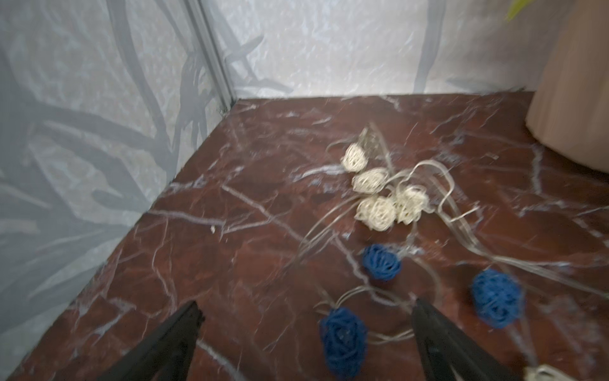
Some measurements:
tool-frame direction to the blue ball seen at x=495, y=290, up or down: down
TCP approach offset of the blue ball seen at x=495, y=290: 1.2 inches
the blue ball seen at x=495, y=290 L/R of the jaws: right
